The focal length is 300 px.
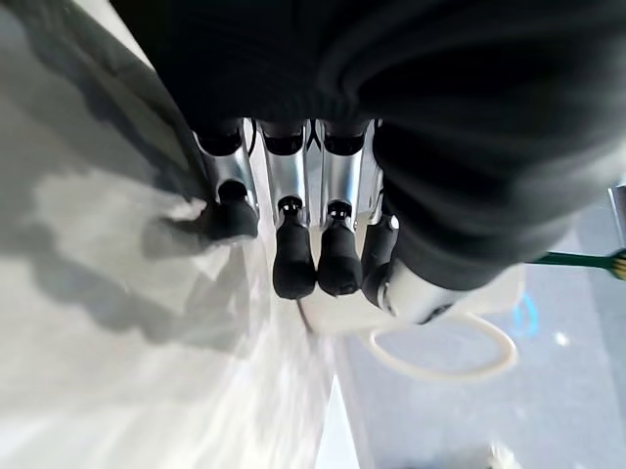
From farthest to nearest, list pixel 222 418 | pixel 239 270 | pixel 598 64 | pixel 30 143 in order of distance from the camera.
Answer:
pixel 239 270, pixel 222 418, pixel 30 143, pixel 598 64

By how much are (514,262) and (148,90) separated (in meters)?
0.12

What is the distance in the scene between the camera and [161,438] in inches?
3.21

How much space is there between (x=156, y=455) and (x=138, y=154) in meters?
0.08

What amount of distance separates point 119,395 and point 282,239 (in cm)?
7.4

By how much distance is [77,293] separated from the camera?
66 mm

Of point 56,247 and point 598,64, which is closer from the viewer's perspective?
point 598,64

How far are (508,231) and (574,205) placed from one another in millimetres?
11

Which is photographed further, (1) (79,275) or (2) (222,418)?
(2) (222,418)

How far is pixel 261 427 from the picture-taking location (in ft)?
0.47

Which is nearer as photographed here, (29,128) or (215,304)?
(29,128)

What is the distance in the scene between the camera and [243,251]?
0.15 meters

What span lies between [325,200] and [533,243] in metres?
0.08

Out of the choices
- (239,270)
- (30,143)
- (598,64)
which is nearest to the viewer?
(598,64)

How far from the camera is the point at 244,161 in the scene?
0.11 meters

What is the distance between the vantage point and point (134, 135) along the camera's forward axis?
0.09 meters

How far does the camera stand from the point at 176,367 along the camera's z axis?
0.09m

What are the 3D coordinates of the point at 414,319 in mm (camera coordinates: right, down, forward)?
(33, 24, 105)

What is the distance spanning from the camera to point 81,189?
0.07 metres

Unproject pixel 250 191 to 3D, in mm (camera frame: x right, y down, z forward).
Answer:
(-26, -24, 121)

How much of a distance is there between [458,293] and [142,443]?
0.293 feet

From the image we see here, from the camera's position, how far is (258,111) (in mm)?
74

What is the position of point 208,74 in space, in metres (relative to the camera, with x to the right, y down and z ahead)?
(-0.023, -0.038, 0.066)
